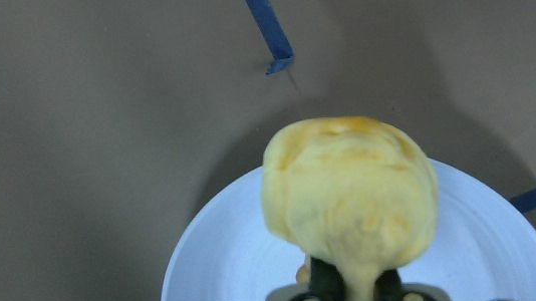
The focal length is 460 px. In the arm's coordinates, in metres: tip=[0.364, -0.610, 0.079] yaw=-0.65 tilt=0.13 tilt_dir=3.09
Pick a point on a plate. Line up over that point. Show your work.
Plate: pixel (487, 256)
Going straight down, the gripper lands at: (349, 267)
Offset right in the image ≈ 0.066 m
Offset up in the image ≈ -0.036 m, ignoring height (the point only appears above the landing spot because of the viewpoint)
Image right, in the arm's axes = (cos(yaw), sin(yaw)) = (cos(-0.65), sin(-0.65)) = (0.796, -0.605)
Image up, in the arm's axes = (-sin(yaw), cos(yaw)) = (0.605, 0.796)
Move = offset right × image right + offset up × image up = 0.066 × (0.796, -0.605) + (-0.036) × (0.605, 0.796) = (0.031, -0.069) m
New position = tip + move = (0.364, -0.610) + (0.031, -0.069) = (0.395, -0.679) m
Length of the move = √(0.031² + (-0.069)²) = 0.076 m
Lined up to begin with (within 0.02 m)? 0.076 ≥ 0.02, so no
